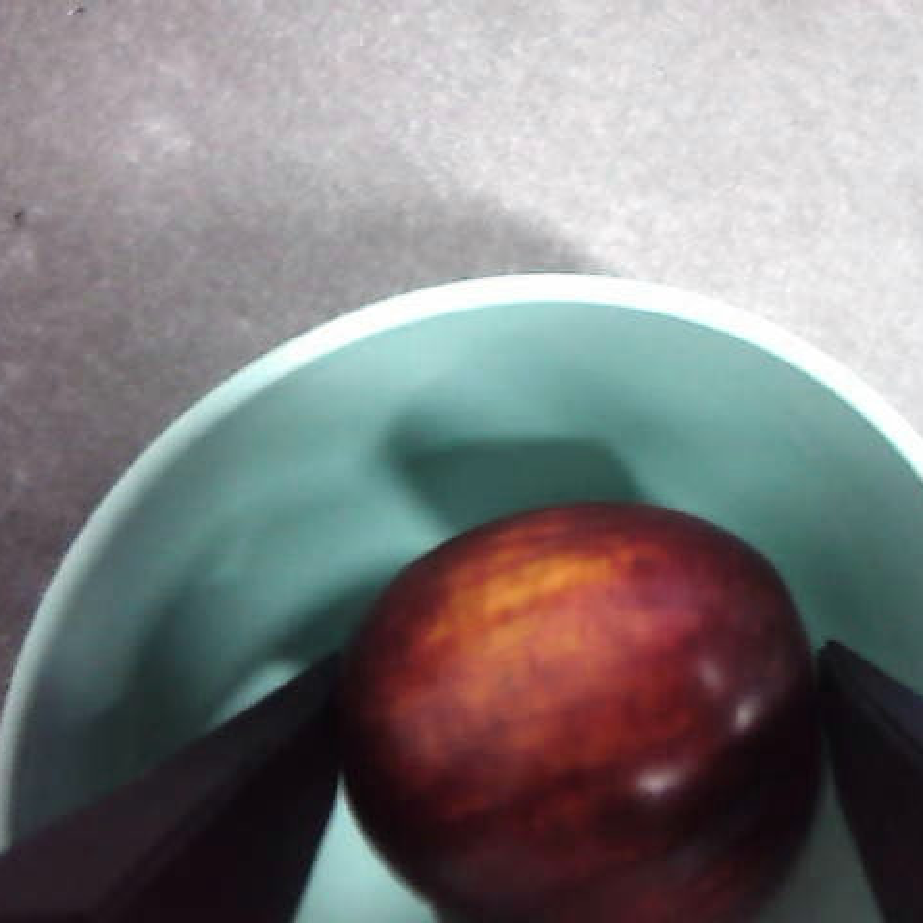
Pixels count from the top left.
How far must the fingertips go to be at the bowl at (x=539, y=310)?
I estimate 5.2 cm.
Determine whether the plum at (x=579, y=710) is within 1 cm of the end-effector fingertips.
No
